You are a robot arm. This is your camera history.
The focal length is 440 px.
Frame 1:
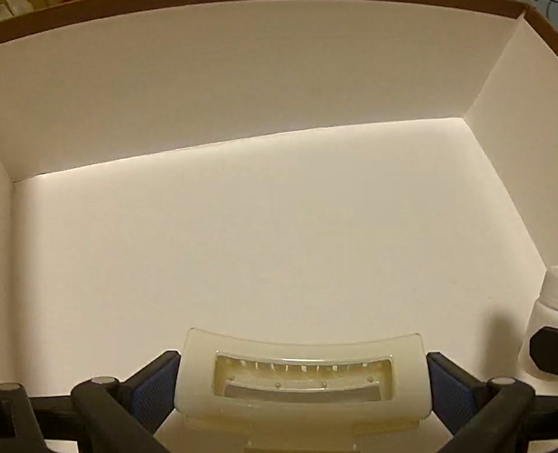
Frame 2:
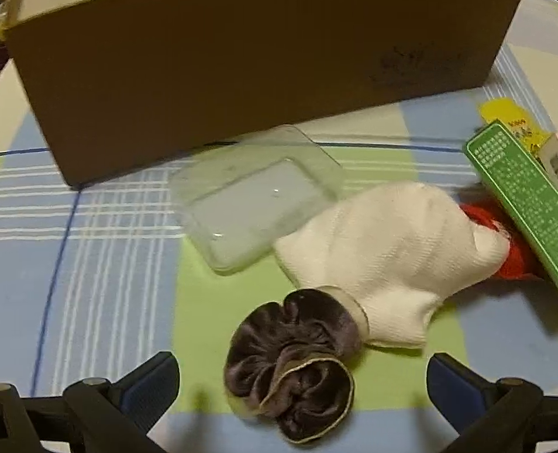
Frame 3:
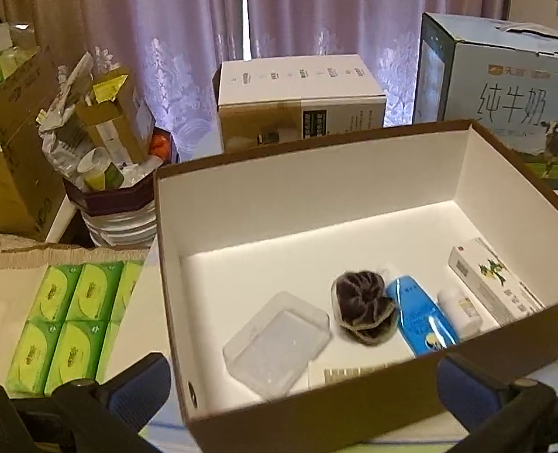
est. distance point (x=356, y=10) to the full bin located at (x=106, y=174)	93.6 cm
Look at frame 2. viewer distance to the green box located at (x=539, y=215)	19.6 cm
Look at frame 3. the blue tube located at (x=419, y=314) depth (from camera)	37.1 cm
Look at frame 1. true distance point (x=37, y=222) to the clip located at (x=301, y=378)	19.0 cm
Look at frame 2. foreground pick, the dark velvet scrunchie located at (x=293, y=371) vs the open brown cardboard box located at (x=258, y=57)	The dark velvet scrunchie
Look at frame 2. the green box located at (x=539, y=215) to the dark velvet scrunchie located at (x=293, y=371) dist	14.9 cm
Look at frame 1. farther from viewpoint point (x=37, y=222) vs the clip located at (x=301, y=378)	Point (x=37, y=222)
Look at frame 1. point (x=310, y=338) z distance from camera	22.1 cm
